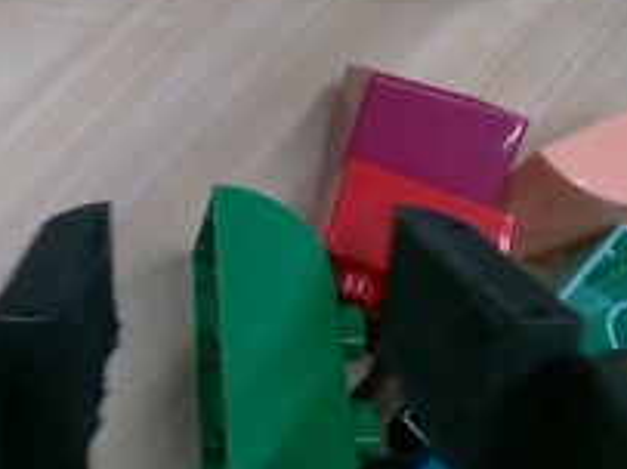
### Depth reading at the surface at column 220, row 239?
About 10.9 centimeters

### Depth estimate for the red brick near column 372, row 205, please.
About 12.0 centimeters

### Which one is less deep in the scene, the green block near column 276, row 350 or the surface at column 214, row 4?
The green block near column 276, row 350

